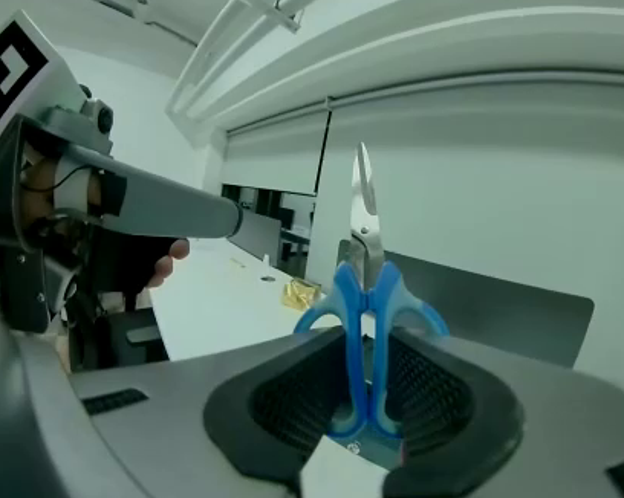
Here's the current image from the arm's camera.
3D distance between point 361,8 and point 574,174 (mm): 1168
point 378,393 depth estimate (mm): 99
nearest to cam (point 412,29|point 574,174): point 574,174
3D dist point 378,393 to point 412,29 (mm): 1226
